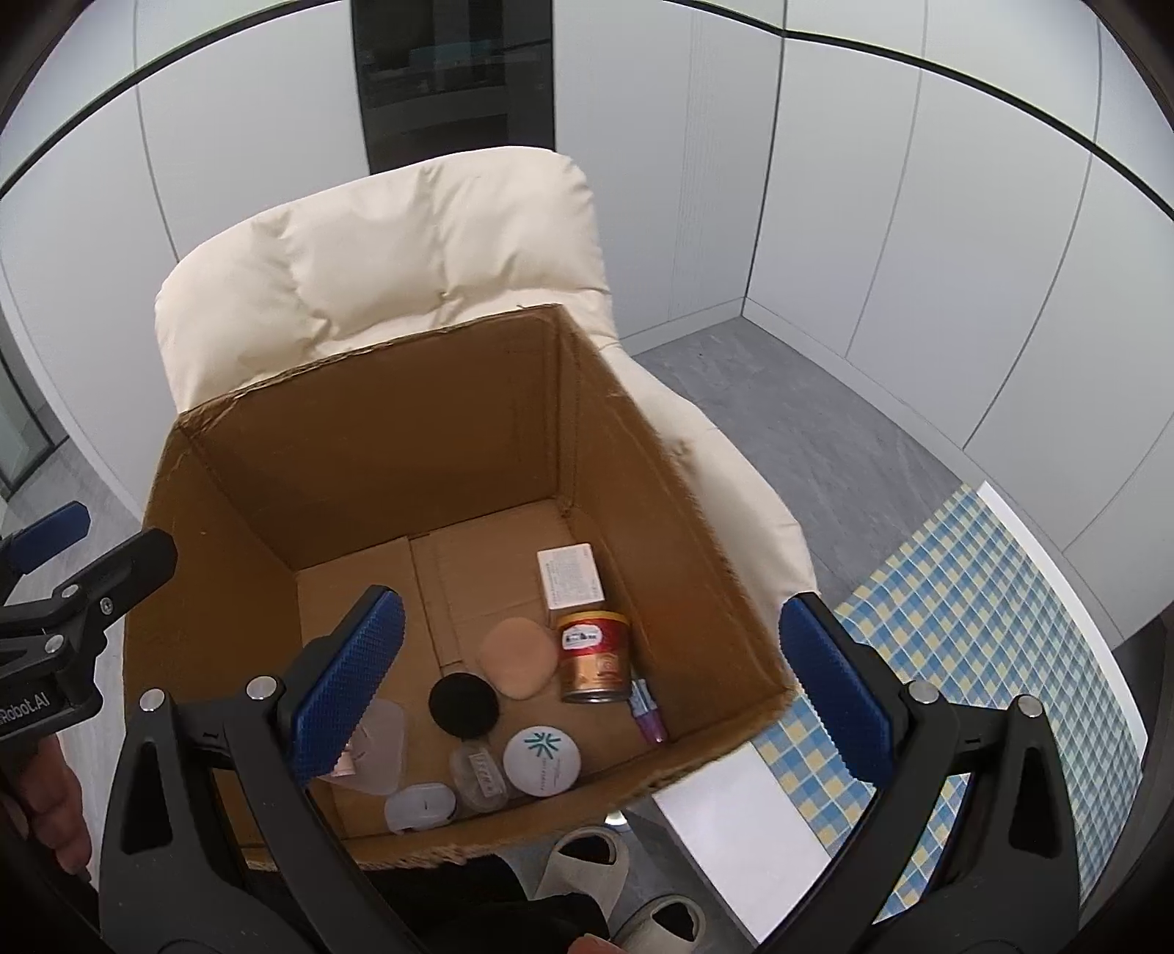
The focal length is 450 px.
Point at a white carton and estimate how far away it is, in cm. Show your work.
Pixel: (571, 578)
Endpoints: (542, 588), (598, 575)
Size in pixels = sqrt((598 - 542)^2 + (588 - 575)^2) = 57 px
Real size: about 4.4 cm
Distance = focal length * real size / size in pixels = 450 * 4.4 / 57 = 34.7 cm
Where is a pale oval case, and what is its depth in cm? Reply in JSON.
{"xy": [420, 804], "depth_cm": 23.7}
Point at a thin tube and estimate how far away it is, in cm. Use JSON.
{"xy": [646, 710], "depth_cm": 31.0}
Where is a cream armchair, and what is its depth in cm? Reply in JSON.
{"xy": [382, 250], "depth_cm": 40.0}
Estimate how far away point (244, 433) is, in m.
0.251
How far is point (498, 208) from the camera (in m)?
0.413
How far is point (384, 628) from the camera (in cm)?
9.4
